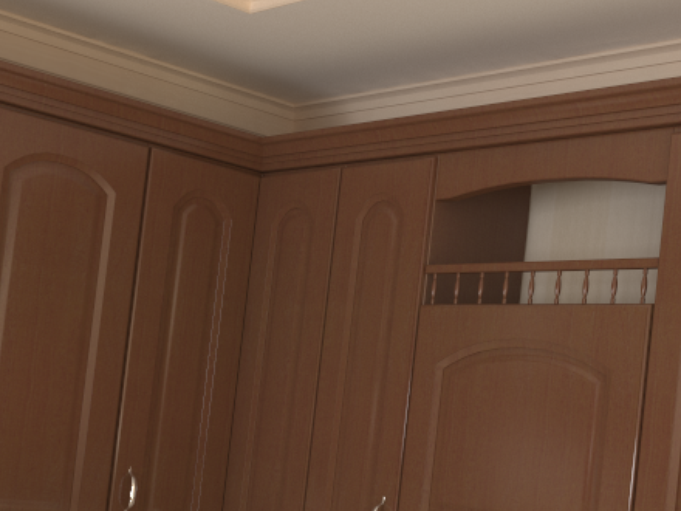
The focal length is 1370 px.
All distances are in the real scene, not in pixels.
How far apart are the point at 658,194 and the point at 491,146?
0.36 m

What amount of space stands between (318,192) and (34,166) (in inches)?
24.1

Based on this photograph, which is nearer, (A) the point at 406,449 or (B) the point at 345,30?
(A) the point at 406,449

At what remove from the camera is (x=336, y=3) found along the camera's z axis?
285cm

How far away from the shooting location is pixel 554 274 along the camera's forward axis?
2969 mm

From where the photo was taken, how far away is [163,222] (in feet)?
10.4

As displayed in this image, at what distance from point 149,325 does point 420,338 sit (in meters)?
0.67

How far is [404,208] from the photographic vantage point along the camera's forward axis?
2.92 meters

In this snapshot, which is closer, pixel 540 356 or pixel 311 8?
pixel 540 356

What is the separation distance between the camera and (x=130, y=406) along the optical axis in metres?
3.10

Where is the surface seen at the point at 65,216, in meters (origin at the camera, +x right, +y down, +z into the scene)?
(-0.58, -0.08, 3.02)

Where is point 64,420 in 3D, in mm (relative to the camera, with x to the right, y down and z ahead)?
(-589, 356, 2998)

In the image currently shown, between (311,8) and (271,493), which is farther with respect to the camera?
(271,493)

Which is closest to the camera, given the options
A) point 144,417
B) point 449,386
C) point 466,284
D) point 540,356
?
point 540,356

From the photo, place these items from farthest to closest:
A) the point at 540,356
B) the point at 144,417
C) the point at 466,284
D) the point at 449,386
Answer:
1. the point at 144,417
2. the point at 466,284
3. the point at 449,386
4. the point at 540,356

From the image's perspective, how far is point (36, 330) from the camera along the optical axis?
2.97 metres

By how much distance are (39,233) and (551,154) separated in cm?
110

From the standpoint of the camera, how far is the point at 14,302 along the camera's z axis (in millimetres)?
2941

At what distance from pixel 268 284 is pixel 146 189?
0.35 meters

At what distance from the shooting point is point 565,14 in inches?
107

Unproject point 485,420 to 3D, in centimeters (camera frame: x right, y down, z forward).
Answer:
(28, 32, 264)

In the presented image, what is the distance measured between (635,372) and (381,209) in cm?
81

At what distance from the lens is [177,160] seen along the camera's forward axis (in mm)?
3197
